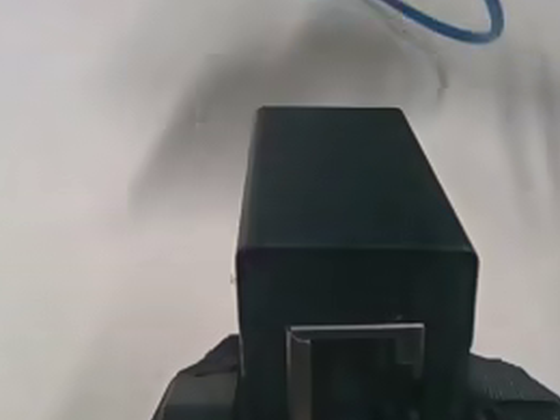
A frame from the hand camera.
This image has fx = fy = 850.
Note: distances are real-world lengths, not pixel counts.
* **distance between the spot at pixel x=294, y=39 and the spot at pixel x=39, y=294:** 0.19m
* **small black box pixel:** x=352, y=339
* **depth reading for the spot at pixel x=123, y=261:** 0.22m
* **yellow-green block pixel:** not in the image
